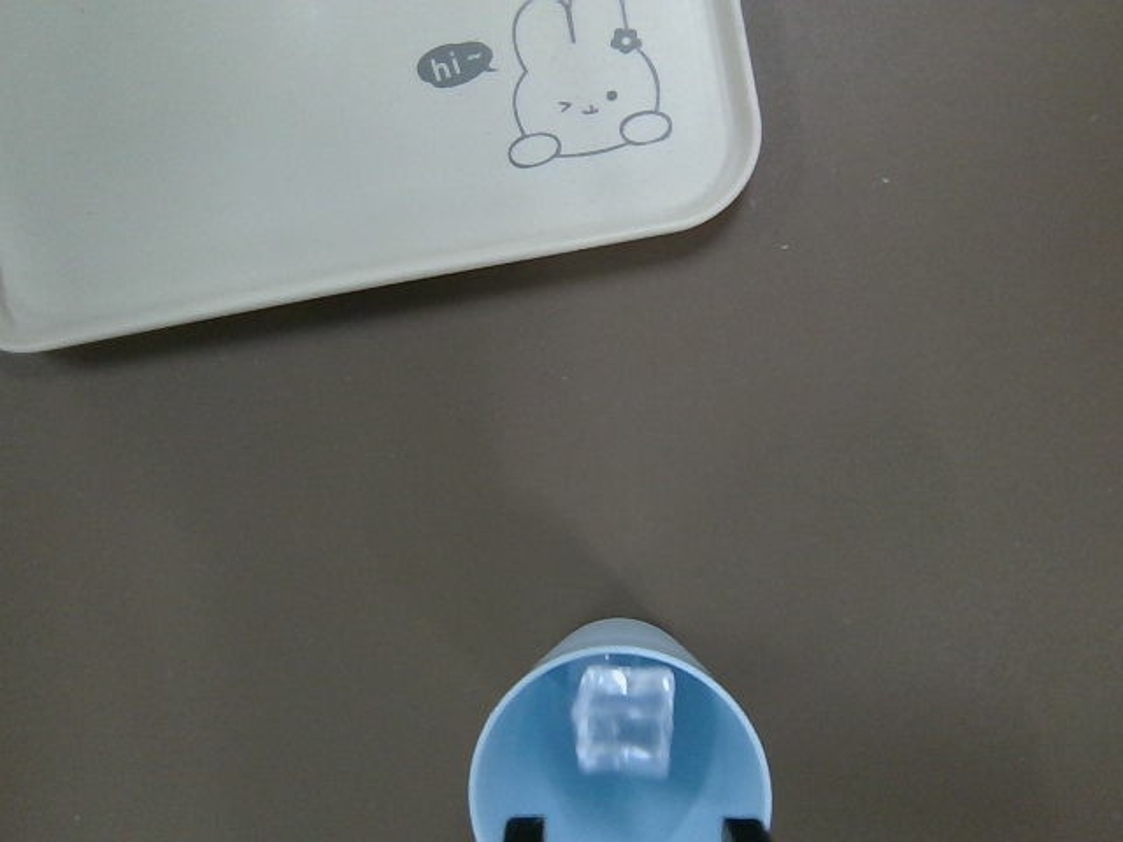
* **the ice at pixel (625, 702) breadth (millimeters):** 33
